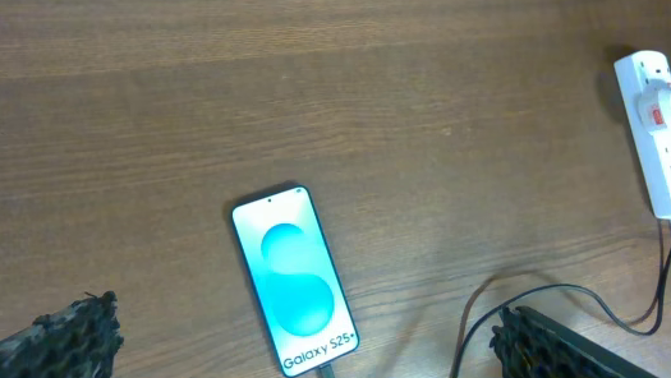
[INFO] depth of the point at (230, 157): 14.9 in
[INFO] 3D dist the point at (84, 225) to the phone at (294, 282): 7.2 in
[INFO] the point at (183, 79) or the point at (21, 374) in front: the point at (21, 374)
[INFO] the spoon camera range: can't see any spoon
